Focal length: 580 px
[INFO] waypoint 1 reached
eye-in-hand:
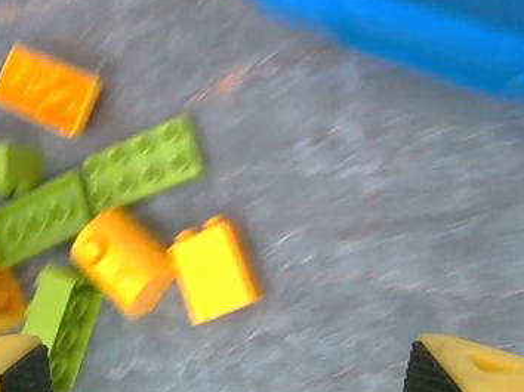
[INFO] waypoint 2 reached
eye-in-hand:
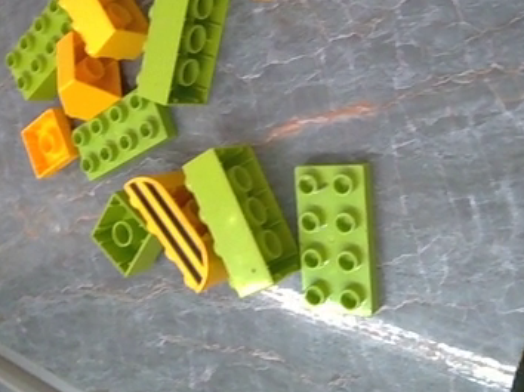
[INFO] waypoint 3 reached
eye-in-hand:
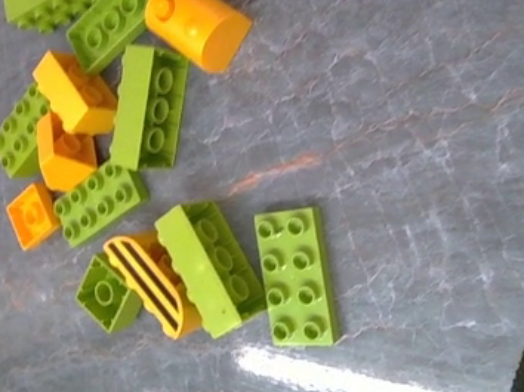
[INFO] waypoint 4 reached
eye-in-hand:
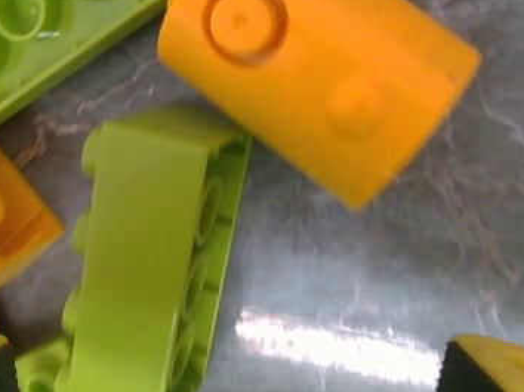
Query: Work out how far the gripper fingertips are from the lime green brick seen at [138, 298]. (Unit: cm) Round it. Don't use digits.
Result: two centimetres
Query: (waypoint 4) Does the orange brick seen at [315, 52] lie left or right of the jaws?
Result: right
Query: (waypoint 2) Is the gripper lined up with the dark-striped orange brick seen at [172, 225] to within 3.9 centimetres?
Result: no
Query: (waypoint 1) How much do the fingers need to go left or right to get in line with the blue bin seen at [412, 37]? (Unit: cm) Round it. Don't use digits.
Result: seven centimetres right
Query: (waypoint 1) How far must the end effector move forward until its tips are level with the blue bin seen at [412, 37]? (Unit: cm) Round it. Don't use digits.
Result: fourteen centimetres
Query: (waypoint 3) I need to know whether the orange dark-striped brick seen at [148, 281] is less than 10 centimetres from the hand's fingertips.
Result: no
